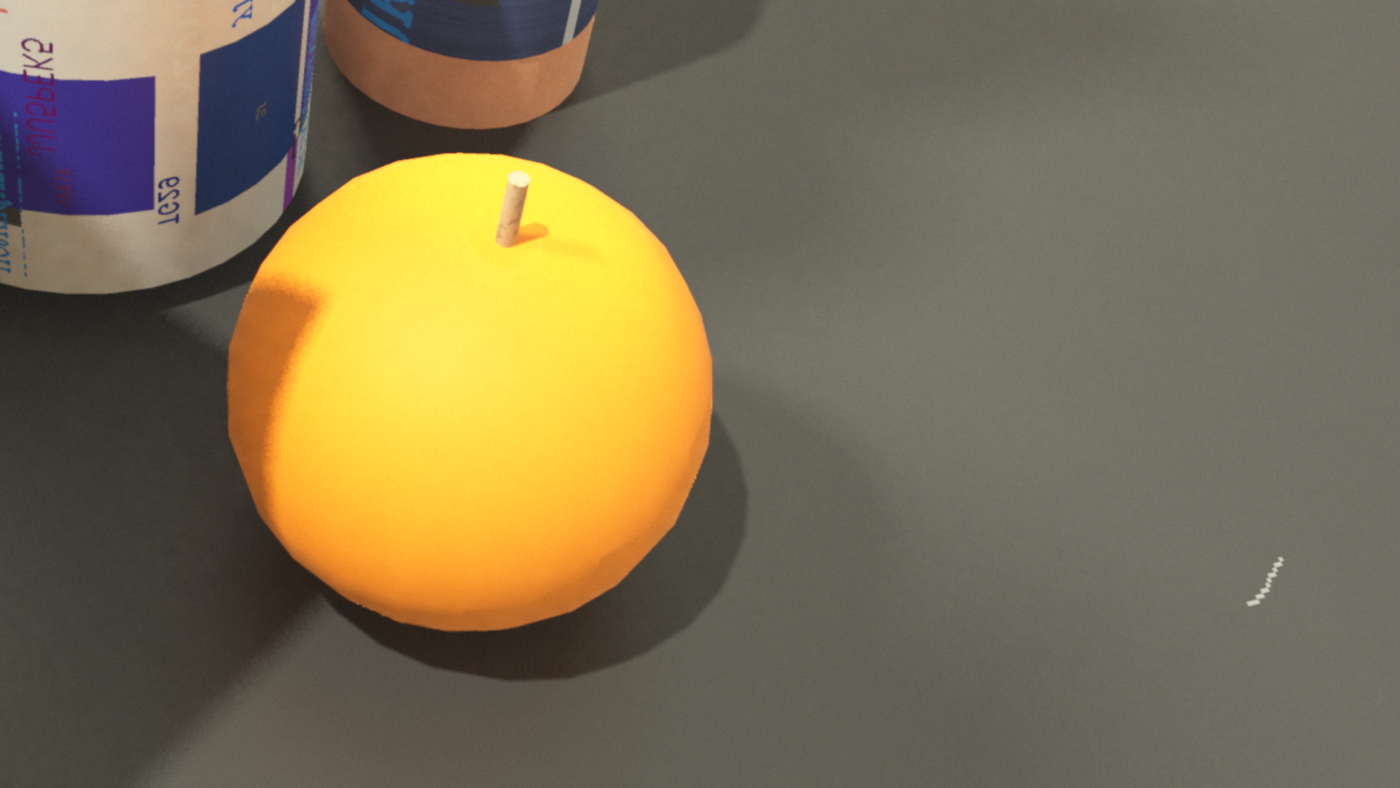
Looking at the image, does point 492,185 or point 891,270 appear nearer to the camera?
point 492,185

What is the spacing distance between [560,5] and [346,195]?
0.08m

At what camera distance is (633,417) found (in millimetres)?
221

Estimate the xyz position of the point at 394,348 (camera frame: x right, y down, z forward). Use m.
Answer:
(-0.035, -0.005, 0.213)

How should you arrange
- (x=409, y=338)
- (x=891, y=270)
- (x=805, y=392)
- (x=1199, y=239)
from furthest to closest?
(x=1199, y=239), (x=891, y=270), (x=805, y=392), (x=409, y=338)

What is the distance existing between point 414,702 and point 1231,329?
6.32 inches

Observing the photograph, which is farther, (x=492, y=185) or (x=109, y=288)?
(x=109, y=288)

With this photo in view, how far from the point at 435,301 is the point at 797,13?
159mm

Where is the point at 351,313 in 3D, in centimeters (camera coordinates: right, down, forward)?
(-4.0, -0.9, 21.5)

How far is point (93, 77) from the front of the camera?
0.24 meters

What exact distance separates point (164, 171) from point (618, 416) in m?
0.08

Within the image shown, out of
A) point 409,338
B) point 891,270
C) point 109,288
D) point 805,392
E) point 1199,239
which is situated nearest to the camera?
point 409,338

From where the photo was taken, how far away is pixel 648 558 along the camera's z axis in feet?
0.88

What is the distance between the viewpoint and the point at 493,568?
0.22 meters

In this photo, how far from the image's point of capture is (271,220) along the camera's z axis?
28.1cm

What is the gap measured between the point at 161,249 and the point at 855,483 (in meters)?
0.11

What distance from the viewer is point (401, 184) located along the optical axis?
0.747ft

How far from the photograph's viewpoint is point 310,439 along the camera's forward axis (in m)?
0.22

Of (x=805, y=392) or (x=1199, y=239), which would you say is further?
(x=1199, y=239)

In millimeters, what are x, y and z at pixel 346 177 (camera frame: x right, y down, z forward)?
(-56, -35, 300)

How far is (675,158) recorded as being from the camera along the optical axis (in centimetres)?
32.0

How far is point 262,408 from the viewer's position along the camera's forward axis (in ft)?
0.72

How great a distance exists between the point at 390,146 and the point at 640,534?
10.6 centimetres
